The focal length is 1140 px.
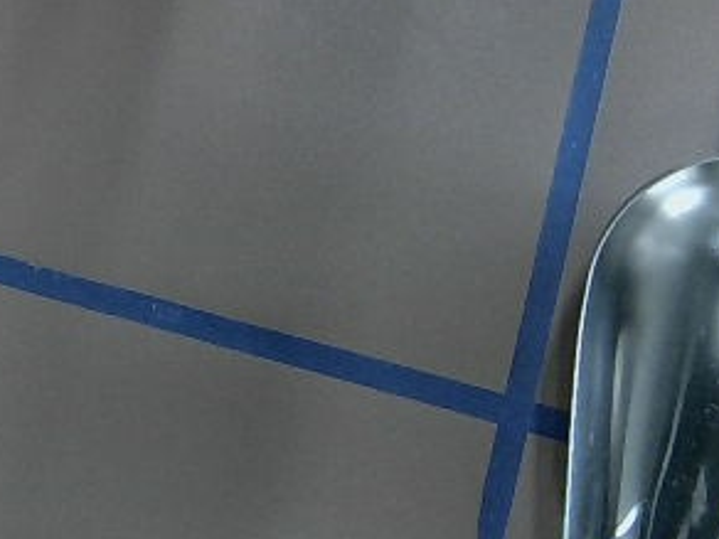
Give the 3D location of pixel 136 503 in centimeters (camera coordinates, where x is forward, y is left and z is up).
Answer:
(38.1, 7.4, -7.7)

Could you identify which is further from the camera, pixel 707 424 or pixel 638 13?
pixel 638 13

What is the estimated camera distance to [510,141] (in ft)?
1.334

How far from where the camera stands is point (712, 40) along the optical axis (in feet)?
1.370

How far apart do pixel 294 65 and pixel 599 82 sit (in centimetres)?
10.7

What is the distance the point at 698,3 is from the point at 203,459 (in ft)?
0.776

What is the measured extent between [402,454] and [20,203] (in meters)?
0.156

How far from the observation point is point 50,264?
38.7 centimetres

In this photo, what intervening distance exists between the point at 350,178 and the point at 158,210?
6.8 centimetres

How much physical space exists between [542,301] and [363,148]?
0.261 ft

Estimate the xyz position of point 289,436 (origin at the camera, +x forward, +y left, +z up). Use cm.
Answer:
(38.8, 2.4, -5.5)

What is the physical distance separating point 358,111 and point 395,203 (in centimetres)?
3.5

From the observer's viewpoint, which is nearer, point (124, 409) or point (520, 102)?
point (124, 409)

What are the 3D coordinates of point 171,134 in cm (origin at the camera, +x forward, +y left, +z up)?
(39.6, 6.6, 4.7)

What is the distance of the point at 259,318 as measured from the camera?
391 millimetres

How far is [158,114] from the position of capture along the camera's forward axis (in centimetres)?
39.6

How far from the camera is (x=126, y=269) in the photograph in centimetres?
38.9

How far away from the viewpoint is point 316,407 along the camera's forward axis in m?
0.390

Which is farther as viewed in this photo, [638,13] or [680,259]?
[638,13]

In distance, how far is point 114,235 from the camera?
0.390m

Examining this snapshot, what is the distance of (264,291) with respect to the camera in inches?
15.45
